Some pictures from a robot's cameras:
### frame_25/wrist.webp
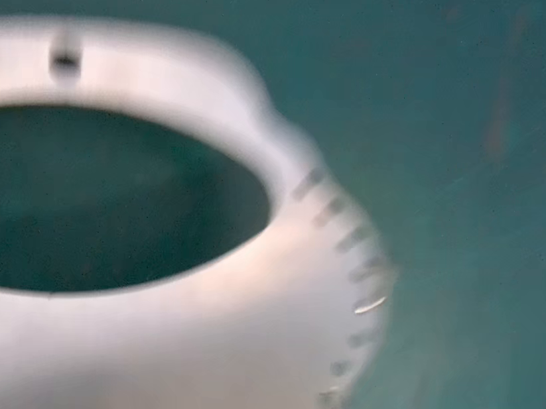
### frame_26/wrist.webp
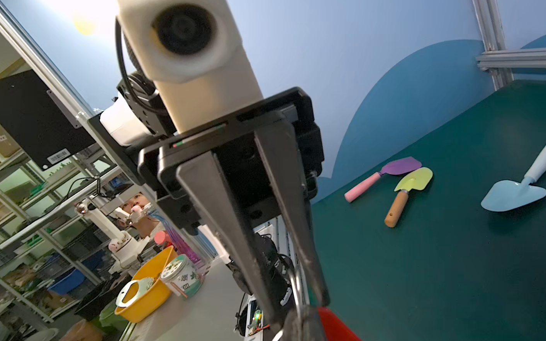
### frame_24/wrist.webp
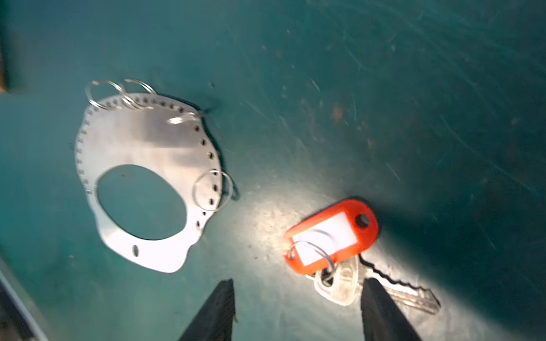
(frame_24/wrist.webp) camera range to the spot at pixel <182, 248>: 0.197 metres
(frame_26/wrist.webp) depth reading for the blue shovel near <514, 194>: 0.387 metres
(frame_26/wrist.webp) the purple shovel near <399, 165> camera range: 0.639 metres
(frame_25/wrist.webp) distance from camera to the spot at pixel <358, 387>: 0.187 metres
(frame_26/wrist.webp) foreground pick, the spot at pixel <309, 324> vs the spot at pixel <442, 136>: The spot at pixel <309, 324>
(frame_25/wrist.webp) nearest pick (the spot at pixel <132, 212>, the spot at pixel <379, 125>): The spot at pixel <132, 212>
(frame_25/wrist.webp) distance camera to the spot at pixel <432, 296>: 0.207 metres
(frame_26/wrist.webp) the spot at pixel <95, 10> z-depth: 0.654 metres
